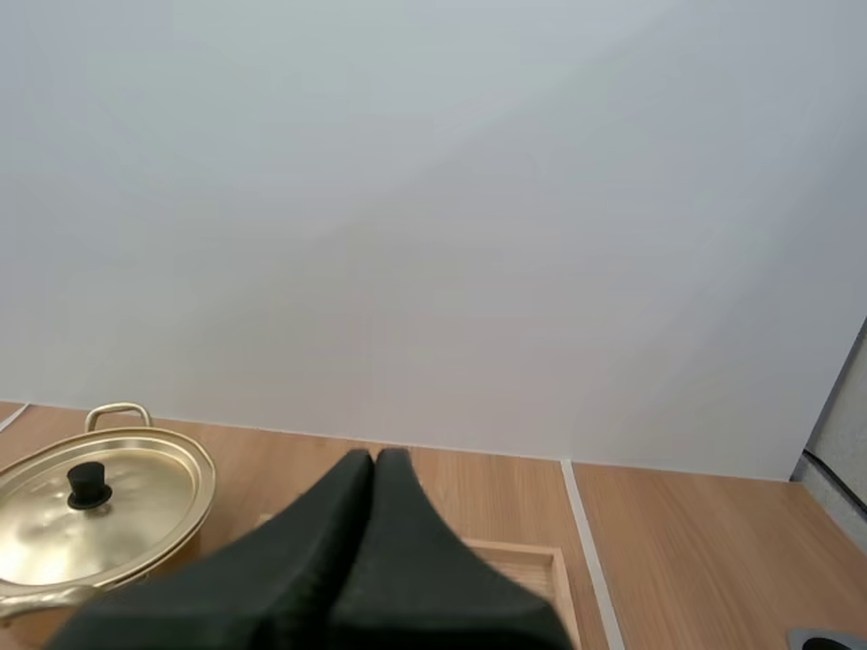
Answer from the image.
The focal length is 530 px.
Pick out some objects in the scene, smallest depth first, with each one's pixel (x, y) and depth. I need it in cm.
gold pot with lid: [91, 513]; 36.2 cm
black and gray object: [90, 489]; 36.6 cm
wooden tray: [539, 569]; 43.7 cm

